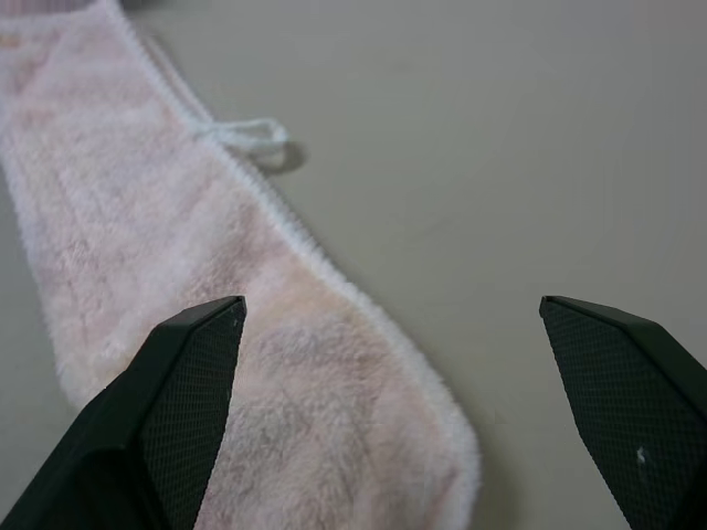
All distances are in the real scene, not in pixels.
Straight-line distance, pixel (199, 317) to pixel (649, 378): 76 mm.
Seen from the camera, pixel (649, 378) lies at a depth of 67 mm.
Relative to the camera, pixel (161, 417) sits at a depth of 62 mm.
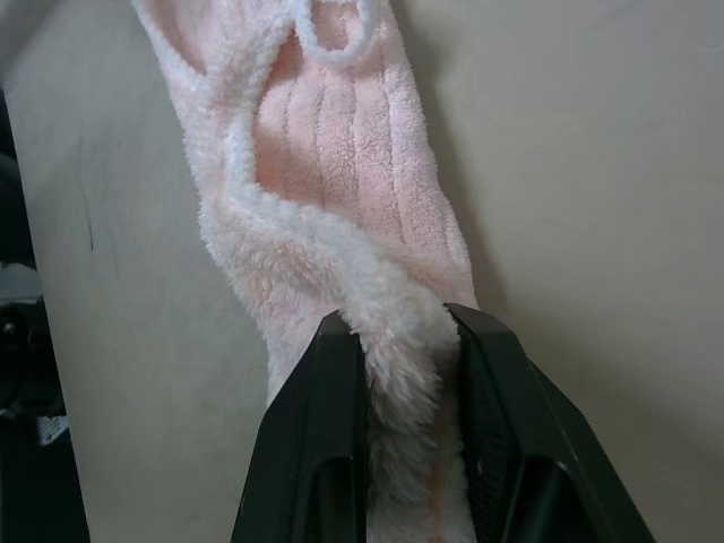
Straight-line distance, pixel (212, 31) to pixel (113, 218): 103 mm.
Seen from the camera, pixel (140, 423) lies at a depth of 186 mm.
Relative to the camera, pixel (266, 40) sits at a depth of 132 mm.
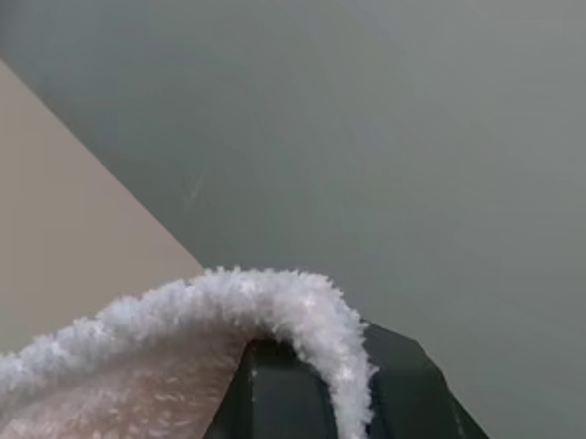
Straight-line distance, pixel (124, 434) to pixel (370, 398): 27 mm.
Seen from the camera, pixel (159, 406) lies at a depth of 82 mm.
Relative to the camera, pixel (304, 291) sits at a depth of 81 mm.
